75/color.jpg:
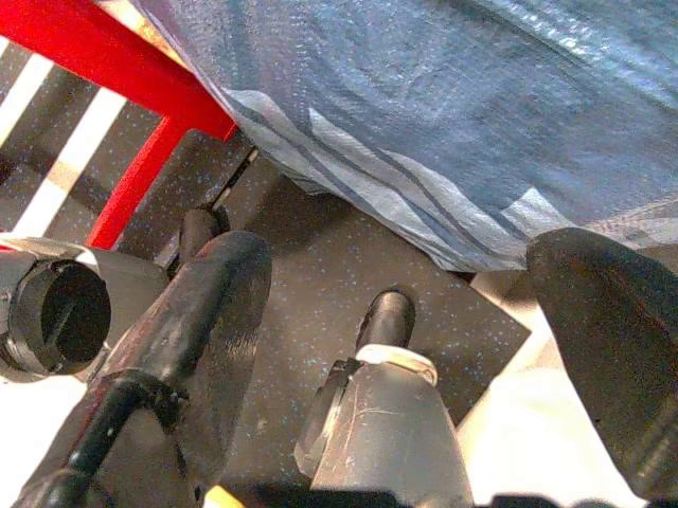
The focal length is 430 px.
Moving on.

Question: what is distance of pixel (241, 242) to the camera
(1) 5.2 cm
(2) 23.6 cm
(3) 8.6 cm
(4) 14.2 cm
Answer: 3

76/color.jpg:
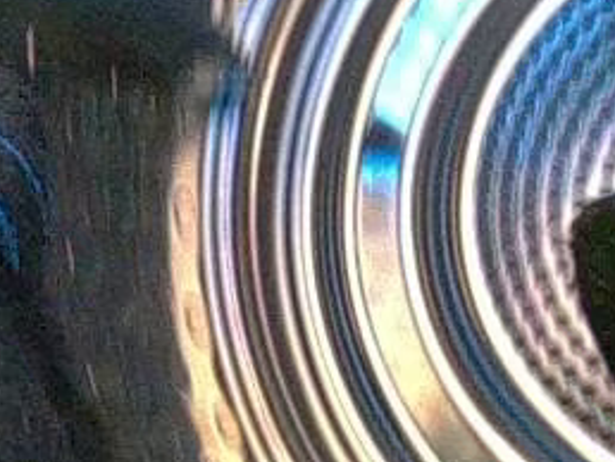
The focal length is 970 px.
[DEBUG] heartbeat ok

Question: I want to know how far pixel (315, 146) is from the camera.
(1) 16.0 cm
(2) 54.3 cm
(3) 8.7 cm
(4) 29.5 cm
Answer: 2

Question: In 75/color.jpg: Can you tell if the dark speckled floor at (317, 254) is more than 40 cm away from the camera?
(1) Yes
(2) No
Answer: 1

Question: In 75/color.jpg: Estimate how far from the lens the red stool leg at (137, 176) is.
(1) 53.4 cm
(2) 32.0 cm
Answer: 1

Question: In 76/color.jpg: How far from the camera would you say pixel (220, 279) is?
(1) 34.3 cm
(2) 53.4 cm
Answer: 2

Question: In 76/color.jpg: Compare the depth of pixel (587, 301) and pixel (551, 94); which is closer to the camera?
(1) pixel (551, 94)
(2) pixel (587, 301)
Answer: 2

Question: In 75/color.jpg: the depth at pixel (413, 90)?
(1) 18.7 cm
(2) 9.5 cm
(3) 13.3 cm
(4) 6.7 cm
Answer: 1

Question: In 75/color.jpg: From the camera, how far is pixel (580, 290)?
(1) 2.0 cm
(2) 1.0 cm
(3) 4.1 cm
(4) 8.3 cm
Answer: 4

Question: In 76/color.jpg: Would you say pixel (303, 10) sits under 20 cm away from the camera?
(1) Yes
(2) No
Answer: 2

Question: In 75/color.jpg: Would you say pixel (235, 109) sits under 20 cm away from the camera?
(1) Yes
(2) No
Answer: 2

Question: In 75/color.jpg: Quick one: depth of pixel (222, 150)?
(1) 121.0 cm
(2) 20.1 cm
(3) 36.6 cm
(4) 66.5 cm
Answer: 4

